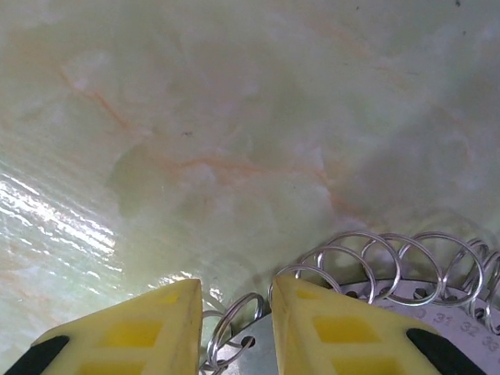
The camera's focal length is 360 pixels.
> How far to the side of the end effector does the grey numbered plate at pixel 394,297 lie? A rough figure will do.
right 52 millimetres
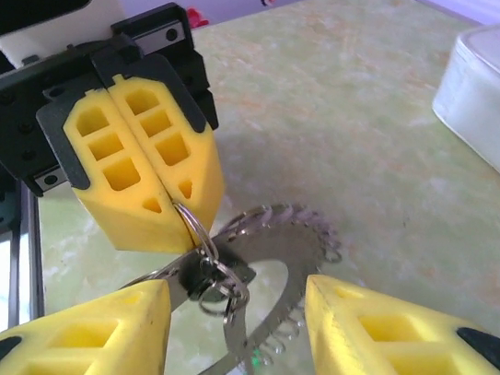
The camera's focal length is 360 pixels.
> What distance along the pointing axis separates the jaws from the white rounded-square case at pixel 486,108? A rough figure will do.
281 millimetres
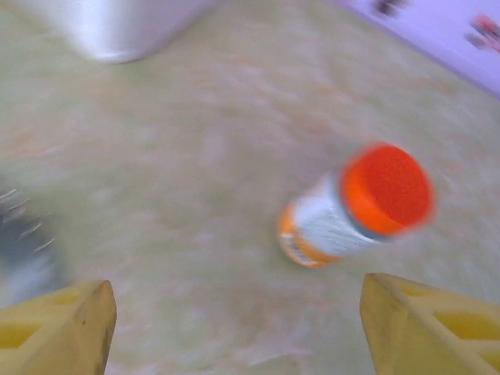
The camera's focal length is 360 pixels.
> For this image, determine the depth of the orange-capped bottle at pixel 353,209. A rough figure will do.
204 millimetres
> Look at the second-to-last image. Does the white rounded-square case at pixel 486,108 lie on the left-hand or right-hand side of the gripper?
right
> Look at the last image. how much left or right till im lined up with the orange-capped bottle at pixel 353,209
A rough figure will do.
right 68 millimetres
